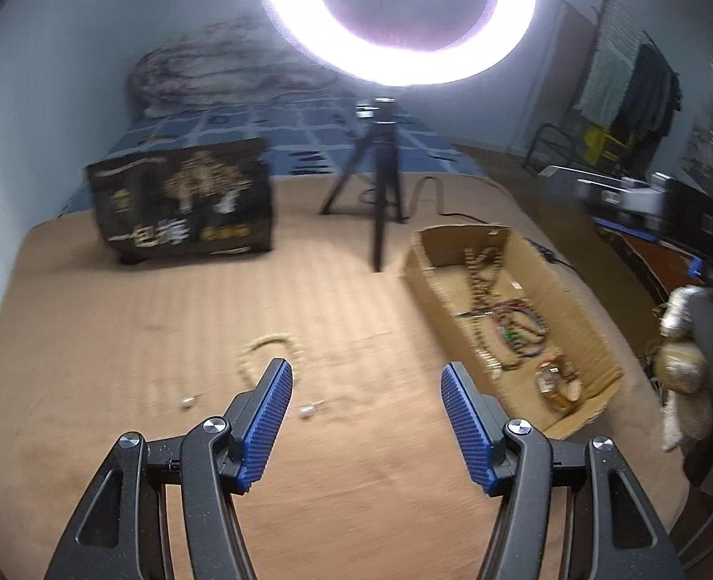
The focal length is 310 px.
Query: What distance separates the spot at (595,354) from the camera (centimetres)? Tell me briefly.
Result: From the lens, the spot at (595,354) is about 27.0 centimetres away.
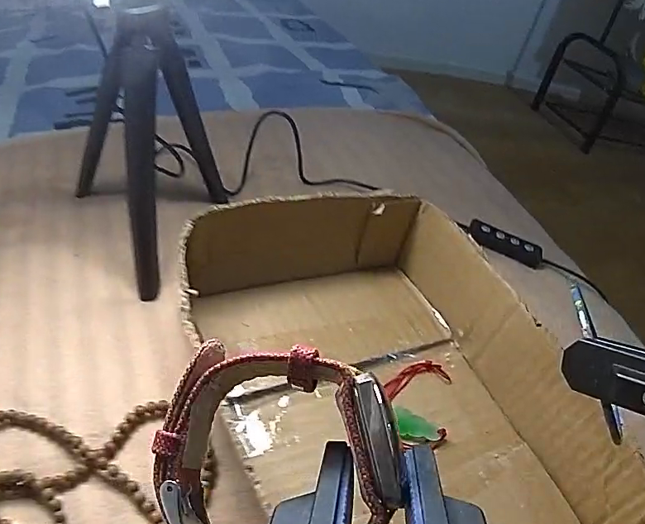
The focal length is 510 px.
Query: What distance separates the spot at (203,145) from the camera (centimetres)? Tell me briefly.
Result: From the lens, the spot at (203,145) is about 36.2 centimetres away.
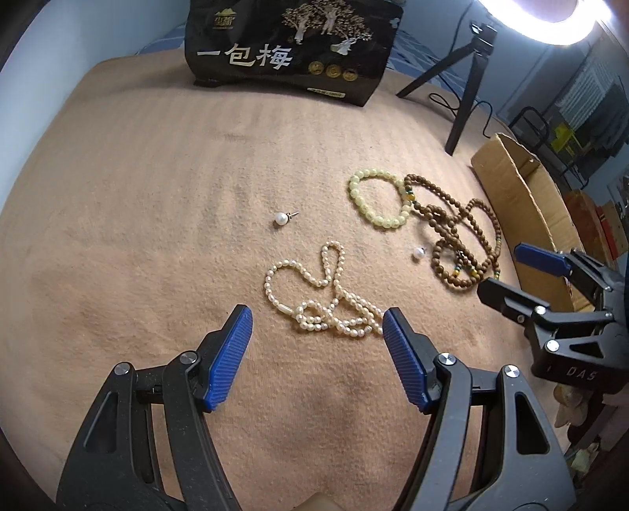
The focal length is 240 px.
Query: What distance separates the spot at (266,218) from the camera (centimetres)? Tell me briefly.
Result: From the lens, the spot at (266,218) is about 16.6 centimetres away.
